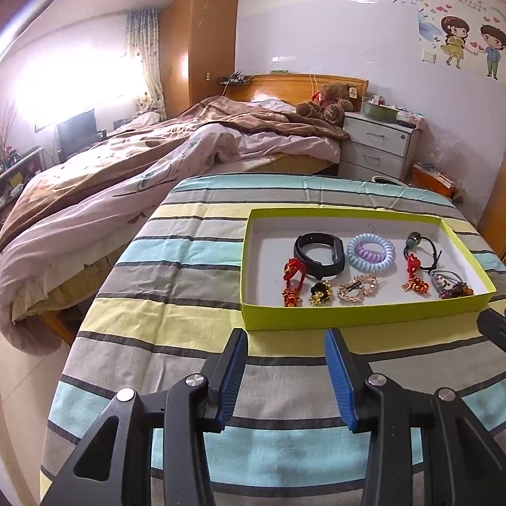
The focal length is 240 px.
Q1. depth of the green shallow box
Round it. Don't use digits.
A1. Twenty-nine centimetres.

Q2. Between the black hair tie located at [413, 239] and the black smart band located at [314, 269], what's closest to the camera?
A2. The black smart band.

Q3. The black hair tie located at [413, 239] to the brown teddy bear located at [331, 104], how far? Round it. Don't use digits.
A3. One hundred thirty-seven centimetres.

